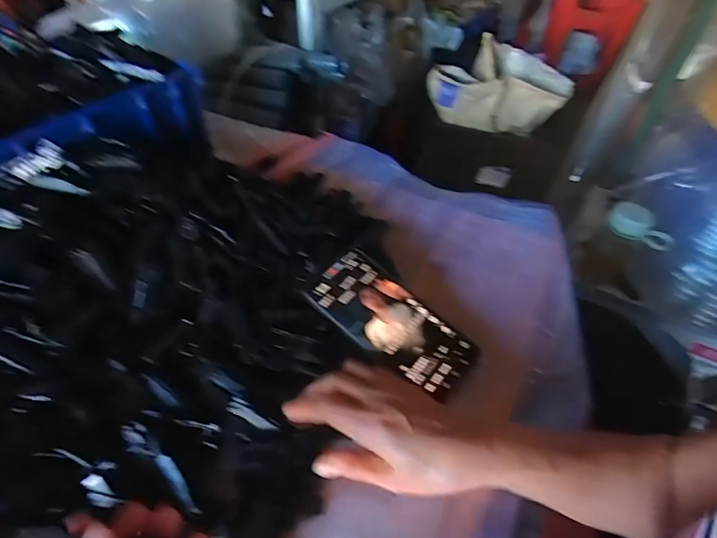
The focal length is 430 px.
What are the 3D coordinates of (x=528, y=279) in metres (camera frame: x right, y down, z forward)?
(0.194, 0.013, 0.493)

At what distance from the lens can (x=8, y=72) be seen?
1.502ft

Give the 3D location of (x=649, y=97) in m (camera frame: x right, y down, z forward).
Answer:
(0.612, -0.361, 0.908)

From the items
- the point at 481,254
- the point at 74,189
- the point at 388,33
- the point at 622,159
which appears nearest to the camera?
the point at 74,189

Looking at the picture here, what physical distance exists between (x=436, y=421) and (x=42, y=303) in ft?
1.08

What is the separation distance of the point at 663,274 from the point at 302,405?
0.76 meters

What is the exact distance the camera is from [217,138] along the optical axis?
27.53 inches

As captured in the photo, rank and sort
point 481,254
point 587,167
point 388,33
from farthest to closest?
point 388,33, point 587,167, point 481,254

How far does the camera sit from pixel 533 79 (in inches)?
44.45

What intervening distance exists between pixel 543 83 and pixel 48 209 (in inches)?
45.29

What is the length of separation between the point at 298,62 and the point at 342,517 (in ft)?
2.65

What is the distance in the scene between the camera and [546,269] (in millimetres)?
501

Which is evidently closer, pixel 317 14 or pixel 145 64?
pixel 145 64

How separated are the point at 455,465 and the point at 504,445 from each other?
4.0 cm

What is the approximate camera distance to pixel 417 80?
1401mm

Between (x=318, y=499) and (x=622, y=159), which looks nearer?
(x=318, y=499)

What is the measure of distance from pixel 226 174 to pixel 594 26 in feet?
7.38

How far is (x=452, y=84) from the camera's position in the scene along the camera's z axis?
3.463 ft

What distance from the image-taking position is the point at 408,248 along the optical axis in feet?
1.68

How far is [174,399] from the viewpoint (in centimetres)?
34.2

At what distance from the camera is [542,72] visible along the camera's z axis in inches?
43.97

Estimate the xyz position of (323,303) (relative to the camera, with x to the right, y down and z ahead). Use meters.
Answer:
(-0.033, 0.033, 0.401)

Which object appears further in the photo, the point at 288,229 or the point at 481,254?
the point at 481,254
